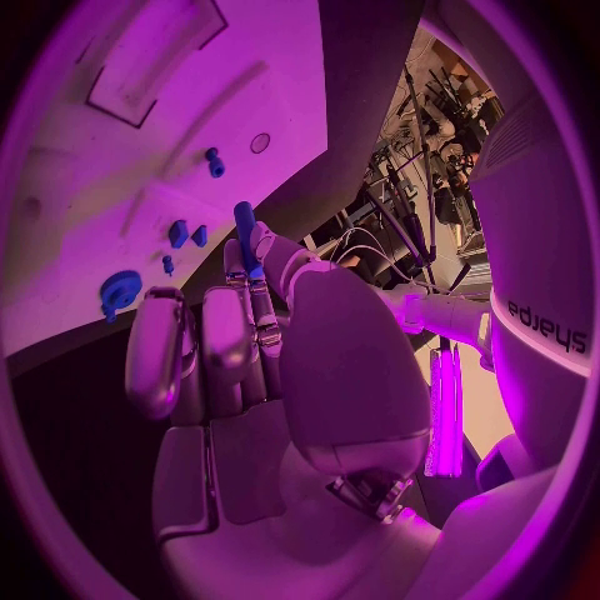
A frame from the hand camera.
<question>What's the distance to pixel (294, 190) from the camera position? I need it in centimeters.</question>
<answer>29.5 centimeters</answer>
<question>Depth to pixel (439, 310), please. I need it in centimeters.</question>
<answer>33.7 centimeters</answer>
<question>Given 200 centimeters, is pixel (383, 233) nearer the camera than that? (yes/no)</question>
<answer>Yes</answer>
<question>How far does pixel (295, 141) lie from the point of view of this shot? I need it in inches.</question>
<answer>6.8 inches</answer>
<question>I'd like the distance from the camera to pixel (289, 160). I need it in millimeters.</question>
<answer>200 millimeters</answer>
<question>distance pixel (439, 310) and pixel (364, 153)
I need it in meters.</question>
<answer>0.356 meters</answer>
